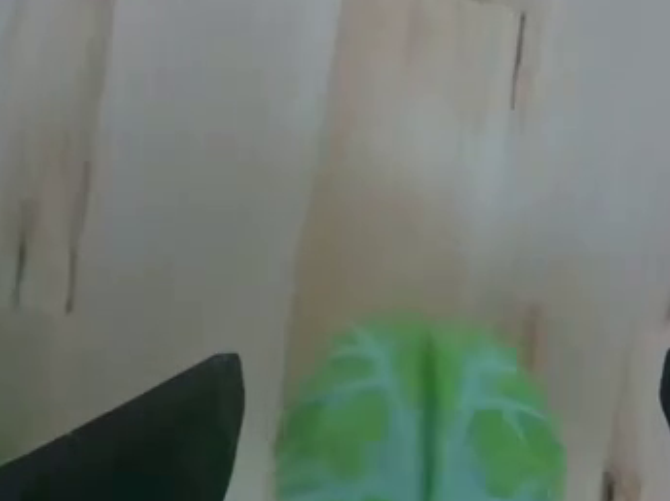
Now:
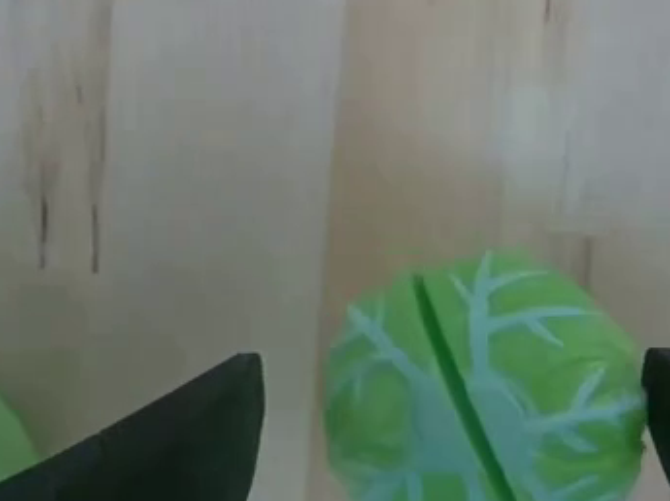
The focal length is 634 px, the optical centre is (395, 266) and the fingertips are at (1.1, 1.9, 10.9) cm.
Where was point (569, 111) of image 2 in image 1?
[526, 189]
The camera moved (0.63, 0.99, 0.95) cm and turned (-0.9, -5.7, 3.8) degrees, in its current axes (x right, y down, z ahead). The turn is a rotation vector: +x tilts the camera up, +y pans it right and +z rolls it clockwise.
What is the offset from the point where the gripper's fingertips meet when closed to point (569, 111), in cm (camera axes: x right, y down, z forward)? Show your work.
Same point in image 1: (526, 189)
Lens distortion: small
Corrected for the turn = (526, 189) rotated by (0.9, 5.7, -3.8) degrees = (588, 166)
Shift in y = 166 − 111 = 55 px
Pixels from centre = 166 − 266 = -100 px
Depth = (focal length × move down − pixels from centre × move ahead) ÷ shift = (634 × 0.99 − (-100) × 0.95) ÷ 55 = (627.66 − (-95)) ÷ 55 = 722.66 ÷ 55 = 13.1 cm
Right of the camera = (x − centre x) × depth ÷ focal length = (569 − 395) × 13.1 ÷ 634 = 3.6 cm
Down from the camera = (y − centre y) × depth ÷ focal length = (111 − 266) × 13.1 ÷ 634 = -3.2 cm
Offset = (right, down, depth) − fingertips = (3.6, -3.2, 13.1) − (1.1, 1.9, 10.9) = (2.5, -5.1, 2.2) cm
Between the fingers? no
